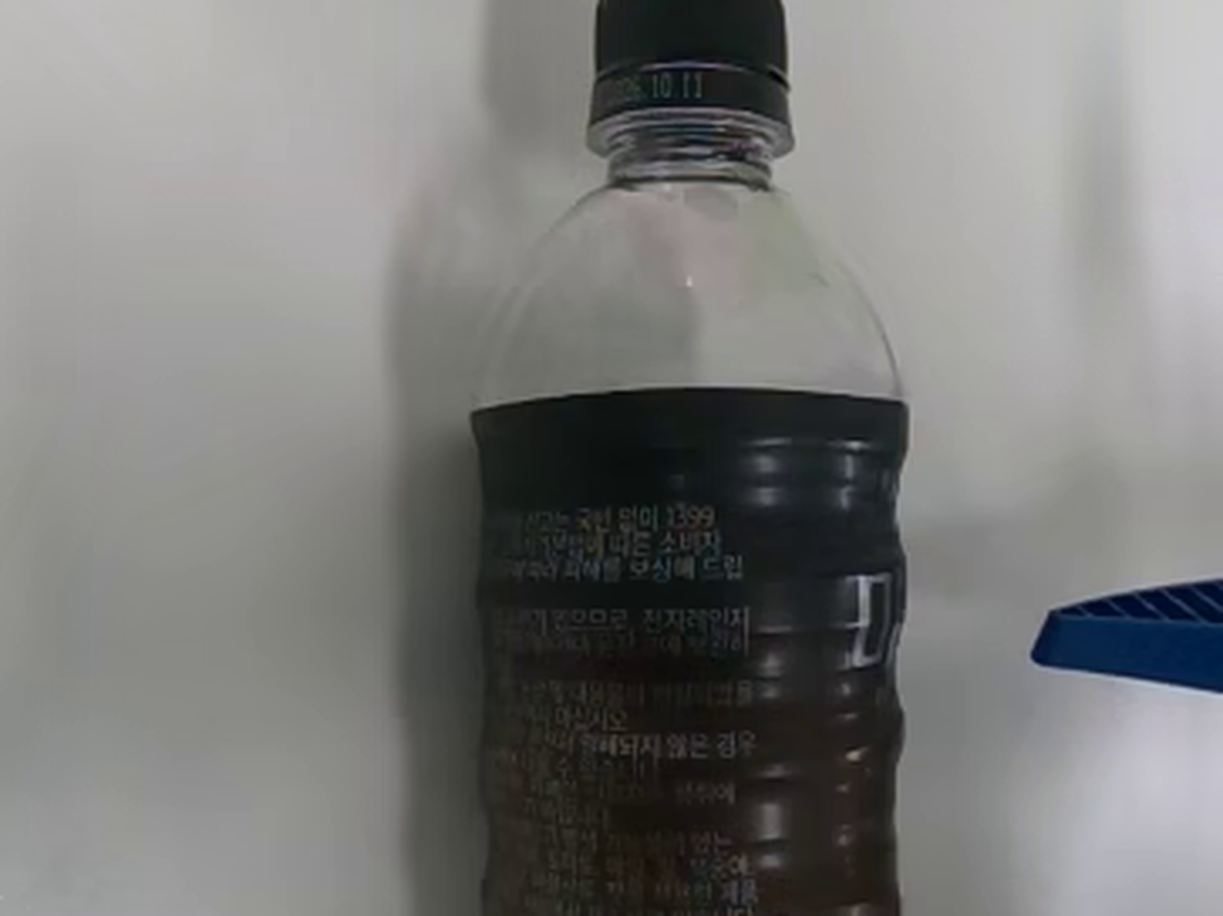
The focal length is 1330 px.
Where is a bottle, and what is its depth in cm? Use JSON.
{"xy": [695, 584], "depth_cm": 18.2}
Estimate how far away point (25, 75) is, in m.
0.169
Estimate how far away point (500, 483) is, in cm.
19.7
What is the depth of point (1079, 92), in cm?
35.9
